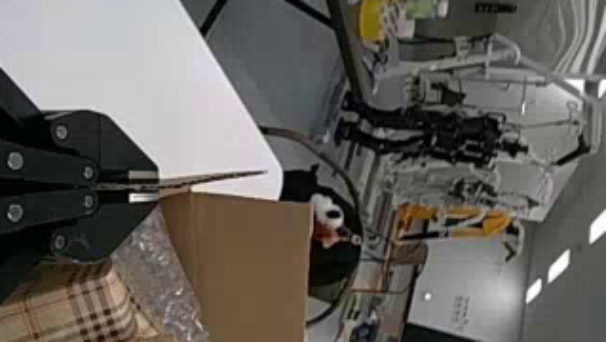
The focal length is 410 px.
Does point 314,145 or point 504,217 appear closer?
point 314,145

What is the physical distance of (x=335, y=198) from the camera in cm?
119.6

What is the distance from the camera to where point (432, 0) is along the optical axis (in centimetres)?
118.4

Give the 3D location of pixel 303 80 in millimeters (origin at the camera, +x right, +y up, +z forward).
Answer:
(4, 568, 2620)

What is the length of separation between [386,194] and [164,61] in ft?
16.258

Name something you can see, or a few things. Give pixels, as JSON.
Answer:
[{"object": "cardboard box", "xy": [247, 293]}]

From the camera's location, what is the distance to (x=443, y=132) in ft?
9.061

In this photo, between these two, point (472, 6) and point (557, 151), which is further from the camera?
point (557, 151)

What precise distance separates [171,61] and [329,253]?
0.870 m

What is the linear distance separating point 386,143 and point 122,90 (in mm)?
2830

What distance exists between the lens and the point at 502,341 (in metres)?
8.063

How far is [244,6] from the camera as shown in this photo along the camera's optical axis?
1.978m

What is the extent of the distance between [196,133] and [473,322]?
30.521 ft

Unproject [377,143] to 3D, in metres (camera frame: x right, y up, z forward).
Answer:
(0.557, 0.205, 3.067)

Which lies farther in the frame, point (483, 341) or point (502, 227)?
point (483, 341)

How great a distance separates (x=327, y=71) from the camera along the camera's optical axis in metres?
2.936

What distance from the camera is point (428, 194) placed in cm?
472.9

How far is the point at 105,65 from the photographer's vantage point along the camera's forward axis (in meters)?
0.323
